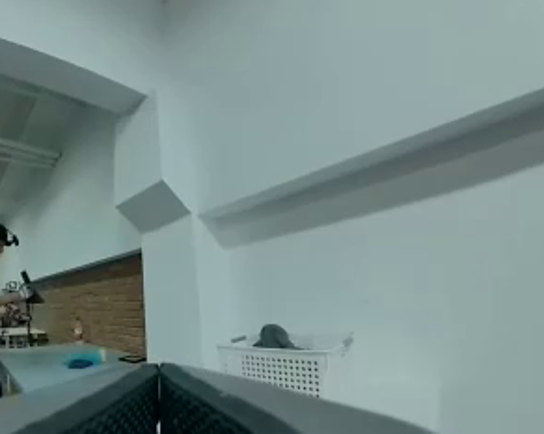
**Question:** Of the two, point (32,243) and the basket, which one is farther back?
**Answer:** point (32,243)

